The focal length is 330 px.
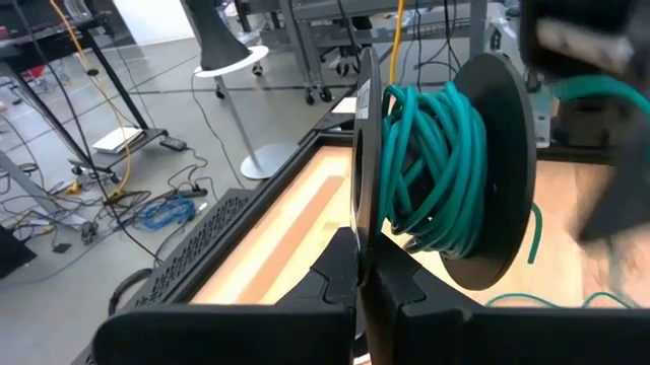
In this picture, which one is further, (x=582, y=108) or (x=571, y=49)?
(x=582, y=108)

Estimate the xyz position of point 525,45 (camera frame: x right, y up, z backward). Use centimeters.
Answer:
(10.9, 7.8, -18.0)

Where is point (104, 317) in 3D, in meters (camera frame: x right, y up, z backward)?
(-0.935, -0.554, -1.360)

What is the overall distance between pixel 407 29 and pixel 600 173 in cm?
178.8

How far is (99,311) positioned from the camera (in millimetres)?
1392

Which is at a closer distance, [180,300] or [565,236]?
[565,236]

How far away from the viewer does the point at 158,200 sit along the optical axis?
76.37 inches

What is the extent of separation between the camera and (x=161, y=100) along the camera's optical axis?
3512 mm

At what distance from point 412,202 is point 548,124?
16.57 inches

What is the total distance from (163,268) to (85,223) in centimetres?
165.1

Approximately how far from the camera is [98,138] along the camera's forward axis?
2.672 meters

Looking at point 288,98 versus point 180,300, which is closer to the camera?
point 180,300

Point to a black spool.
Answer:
(508, 172)

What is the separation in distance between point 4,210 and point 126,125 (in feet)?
3.354

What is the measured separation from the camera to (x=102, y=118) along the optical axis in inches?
121.74

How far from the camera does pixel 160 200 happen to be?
1.933m

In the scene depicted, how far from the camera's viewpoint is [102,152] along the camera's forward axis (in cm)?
239.7

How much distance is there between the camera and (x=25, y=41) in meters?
1.811
